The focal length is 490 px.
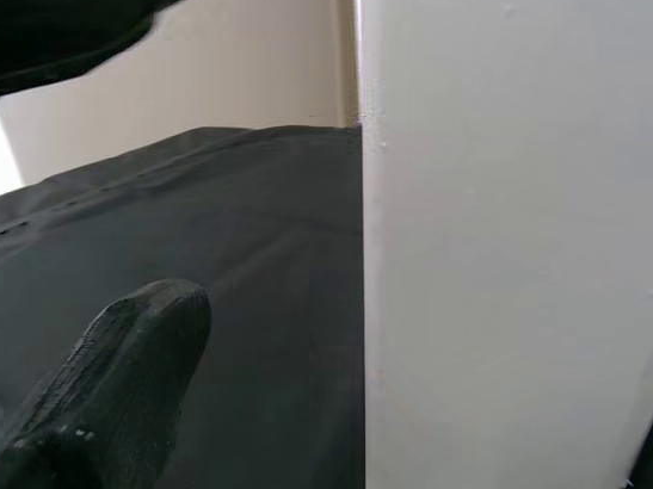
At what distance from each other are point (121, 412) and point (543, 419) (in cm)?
5.6

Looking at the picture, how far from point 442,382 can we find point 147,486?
1.81 inches

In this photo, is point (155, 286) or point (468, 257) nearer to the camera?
point (468, 257)

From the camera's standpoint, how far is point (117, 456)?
62 mm

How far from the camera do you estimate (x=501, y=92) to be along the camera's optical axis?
53 mm

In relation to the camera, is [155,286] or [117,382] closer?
[117,382]

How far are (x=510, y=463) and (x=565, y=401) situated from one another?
1.3 centimetres

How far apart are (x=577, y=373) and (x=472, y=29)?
43 millimetres

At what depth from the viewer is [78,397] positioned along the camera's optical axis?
0.060 meters

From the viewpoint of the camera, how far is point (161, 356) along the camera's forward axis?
0.246 ft

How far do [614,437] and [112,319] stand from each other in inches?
2.90

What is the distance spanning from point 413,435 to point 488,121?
4.7cm

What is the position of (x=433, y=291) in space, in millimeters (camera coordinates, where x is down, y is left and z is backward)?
(6, -14, -62)

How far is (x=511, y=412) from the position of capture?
0.065 m

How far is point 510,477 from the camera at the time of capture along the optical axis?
0.232ft

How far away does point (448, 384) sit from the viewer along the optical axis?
67 mm

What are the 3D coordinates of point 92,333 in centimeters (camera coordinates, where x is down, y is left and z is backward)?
(1.4, 3.6, -7.4)

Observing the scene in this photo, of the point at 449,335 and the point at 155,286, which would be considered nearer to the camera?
the point at 449,335

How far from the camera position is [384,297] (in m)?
0.065

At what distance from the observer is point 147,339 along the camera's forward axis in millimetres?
72

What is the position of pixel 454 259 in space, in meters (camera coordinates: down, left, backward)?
(0.002, -0.016, -0.060)
